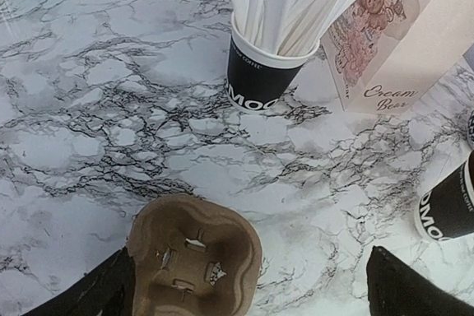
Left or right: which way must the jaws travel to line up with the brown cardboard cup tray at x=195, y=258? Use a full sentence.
In this image, the brown cardboard cup tray at x=195, y=258 sits on the gripper's left.
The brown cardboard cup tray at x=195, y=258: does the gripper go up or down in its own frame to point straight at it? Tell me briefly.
Go down.
